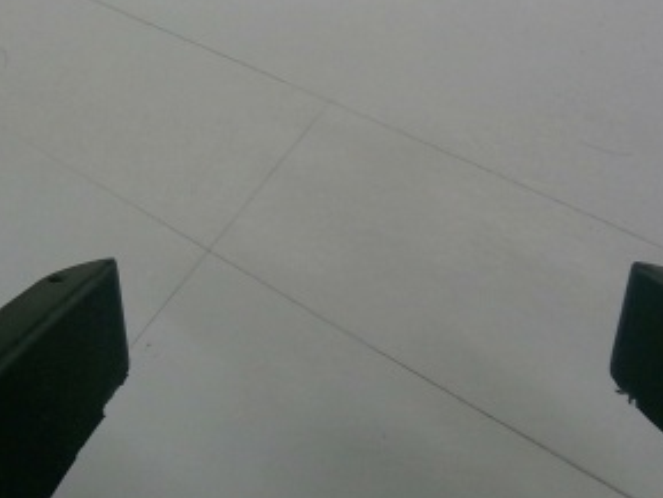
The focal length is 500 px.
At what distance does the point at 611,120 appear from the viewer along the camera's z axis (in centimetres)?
22.5

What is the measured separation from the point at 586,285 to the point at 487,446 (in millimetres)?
73

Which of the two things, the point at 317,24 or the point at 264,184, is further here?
the point at 317,24

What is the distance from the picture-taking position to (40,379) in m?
0.068

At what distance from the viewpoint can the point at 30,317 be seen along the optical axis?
0.071m

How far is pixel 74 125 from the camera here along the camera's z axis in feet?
0.780

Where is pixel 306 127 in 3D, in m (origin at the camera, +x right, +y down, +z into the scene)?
(-0.012, -0.056, 0.231)

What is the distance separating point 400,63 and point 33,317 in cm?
21.8

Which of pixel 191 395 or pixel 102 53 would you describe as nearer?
pixel 191 395

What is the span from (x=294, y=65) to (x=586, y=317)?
0.573 ft

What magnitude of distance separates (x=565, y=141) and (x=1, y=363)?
0.736ft

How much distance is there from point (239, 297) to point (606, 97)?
189 millimetres

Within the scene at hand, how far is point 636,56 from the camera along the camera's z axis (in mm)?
242

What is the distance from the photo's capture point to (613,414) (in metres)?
0.170

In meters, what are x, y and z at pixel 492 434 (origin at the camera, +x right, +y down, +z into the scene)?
(0.054, 0.063, 0.168)

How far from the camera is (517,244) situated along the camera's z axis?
20.0cm

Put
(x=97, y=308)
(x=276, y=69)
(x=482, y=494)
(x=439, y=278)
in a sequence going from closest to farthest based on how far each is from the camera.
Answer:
(x=97, y=308)
(x=482, y=494)
(x=439, y=278)
(x=276, y=69)

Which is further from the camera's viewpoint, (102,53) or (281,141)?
(102,53)

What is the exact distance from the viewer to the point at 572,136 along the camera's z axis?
0.730 feet

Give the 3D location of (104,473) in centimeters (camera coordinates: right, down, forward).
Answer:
(-7.7, 7.7, 16.7)

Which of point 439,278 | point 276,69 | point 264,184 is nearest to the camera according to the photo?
point 439,278

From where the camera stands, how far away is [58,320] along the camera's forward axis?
0.073 meters

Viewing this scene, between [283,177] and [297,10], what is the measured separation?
109 millimetres
